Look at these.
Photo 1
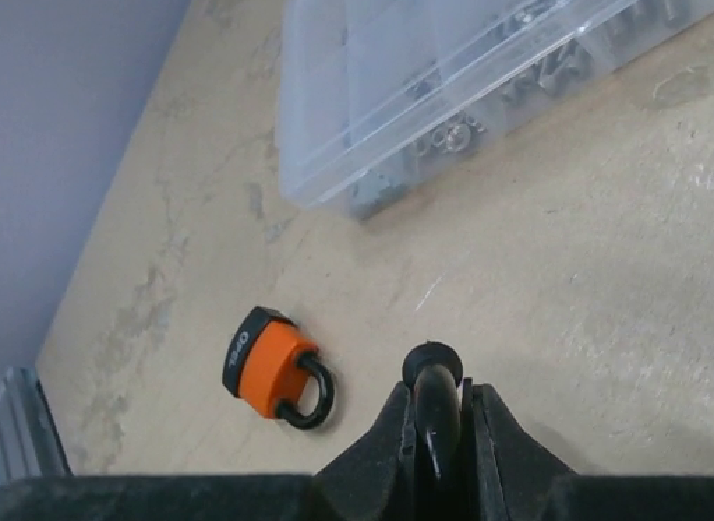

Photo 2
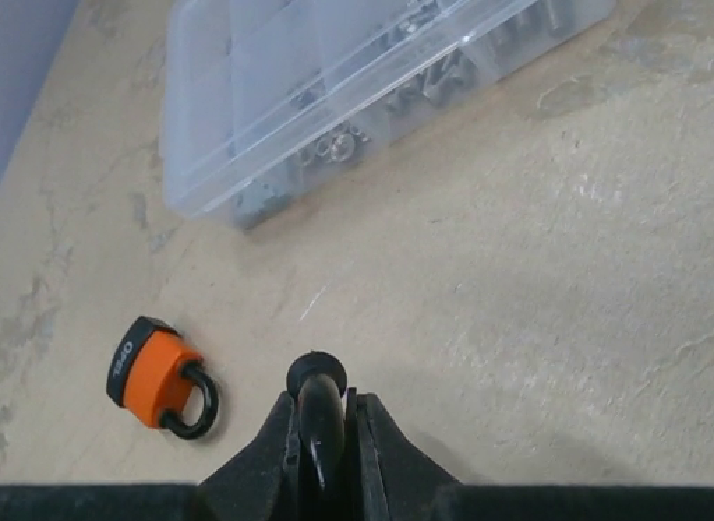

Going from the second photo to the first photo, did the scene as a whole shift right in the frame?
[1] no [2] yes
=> [2]
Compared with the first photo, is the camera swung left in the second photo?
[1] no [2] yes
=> [1]
